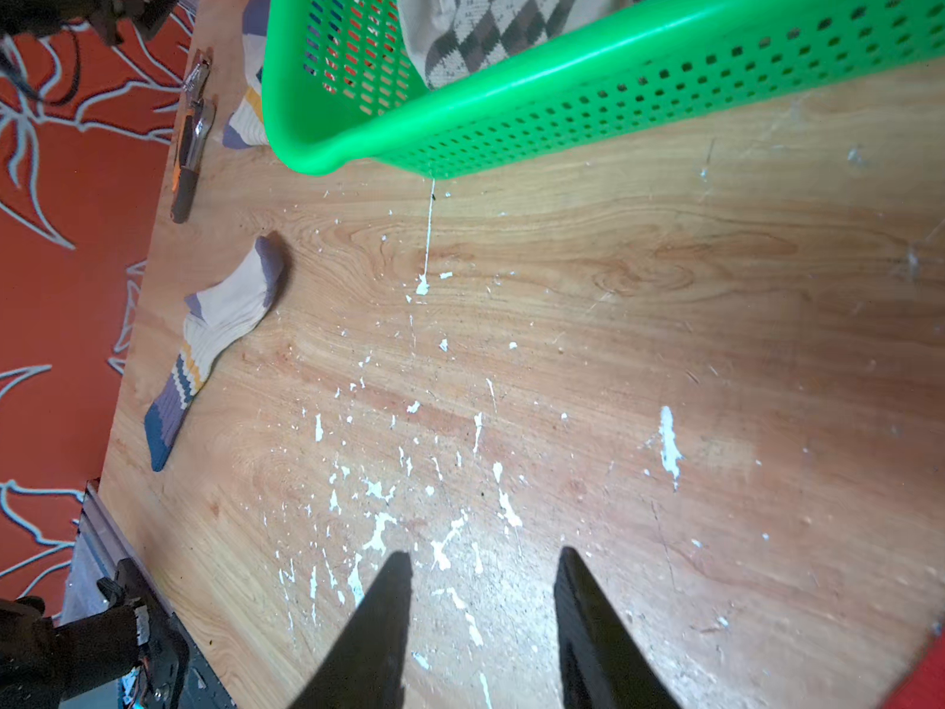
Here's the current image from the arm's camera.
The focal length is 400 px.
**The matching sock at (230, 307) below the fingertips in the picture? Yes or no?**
No

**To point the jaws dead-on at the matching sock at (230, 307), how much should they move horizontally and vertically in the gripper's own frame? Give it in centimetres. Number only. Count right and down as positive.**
[-26, 6]

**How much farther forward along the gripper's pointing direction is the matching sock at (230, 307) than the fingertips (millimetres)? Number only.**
313

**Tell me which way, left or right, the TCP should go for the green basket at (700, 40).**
right

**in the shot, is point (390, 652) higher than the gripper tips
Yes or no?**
No

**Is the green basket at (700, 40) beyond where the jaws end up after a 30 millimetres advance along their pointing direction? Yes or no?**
Yes

